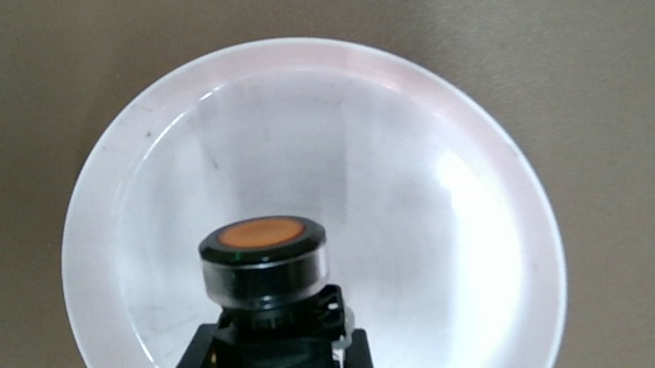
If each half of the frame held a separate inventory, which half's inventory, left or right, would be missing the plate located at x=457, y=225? left
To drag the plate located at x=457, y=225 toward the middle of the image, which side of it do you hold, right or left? left
